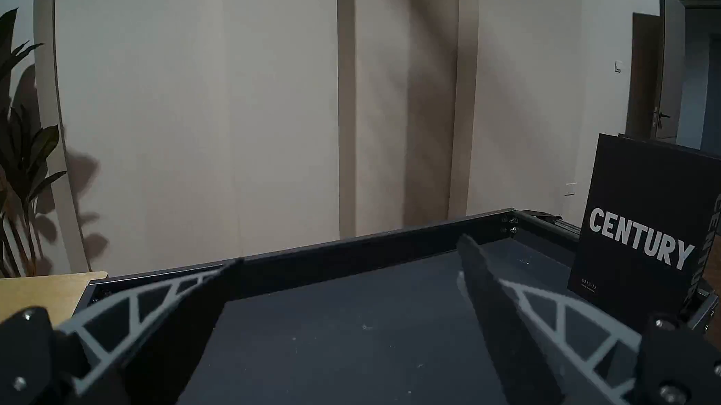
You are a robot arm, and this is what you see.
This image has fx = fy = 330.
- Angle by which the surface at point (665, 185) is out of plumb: 4 deg
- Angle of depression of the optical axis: 20 deg
